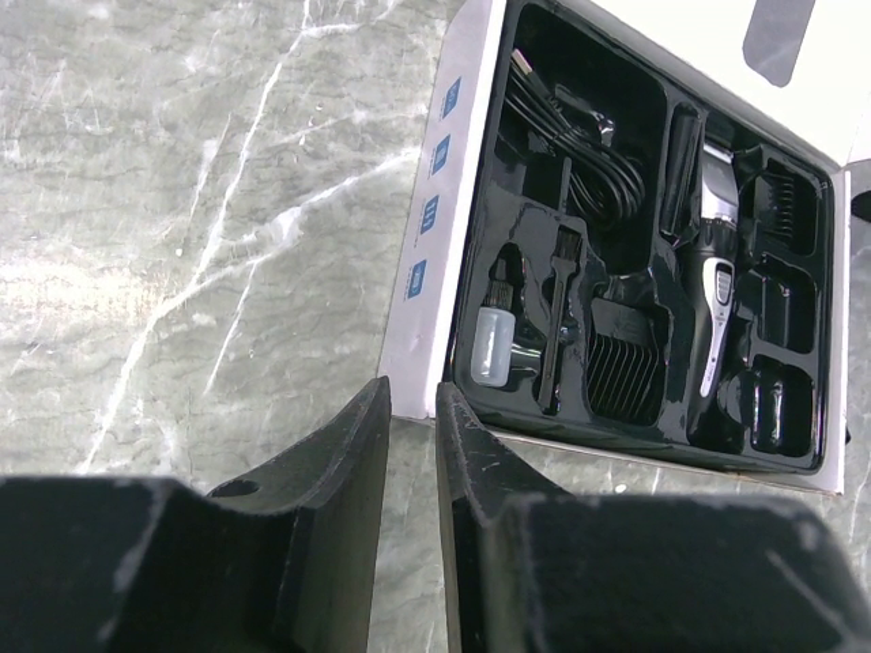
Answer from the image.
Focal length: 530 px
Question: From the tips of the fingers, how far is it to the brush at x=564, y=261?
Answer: about 12.0 cm

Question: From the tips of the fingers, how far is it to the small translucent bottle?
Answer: about 7.8 cm

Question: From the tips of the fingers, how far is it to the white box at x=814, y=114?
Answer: about 32.8 cm

